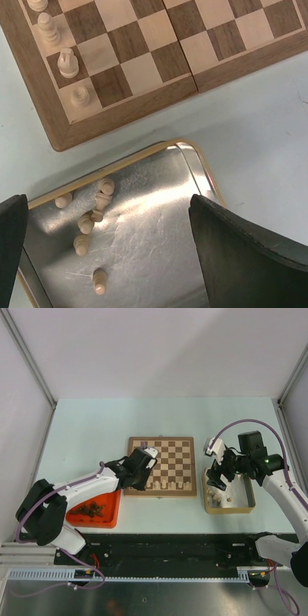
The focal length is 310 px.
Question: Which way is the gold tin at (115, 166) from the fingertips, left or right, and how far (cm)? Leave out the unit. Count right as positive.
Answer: 0.5

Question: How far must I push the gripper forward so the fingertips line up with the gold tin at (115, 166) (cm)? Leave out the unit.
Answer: 7.8

